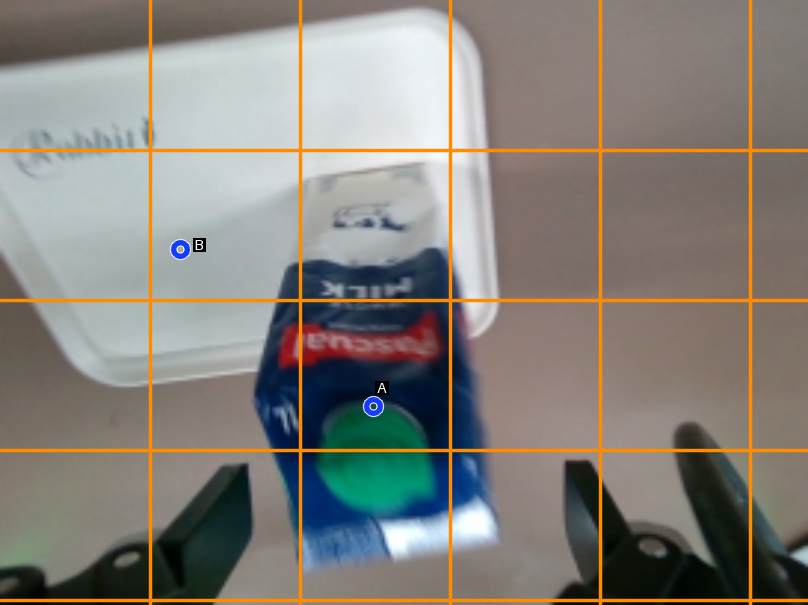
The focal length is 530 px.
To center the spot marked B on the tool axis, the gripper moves sixteen centimetres left and six centimetres up.
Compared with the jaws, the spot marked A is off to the left.
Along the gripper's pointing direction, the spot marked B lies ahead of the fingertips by twenty centimetres.
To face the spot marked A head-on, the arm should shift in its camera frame up.
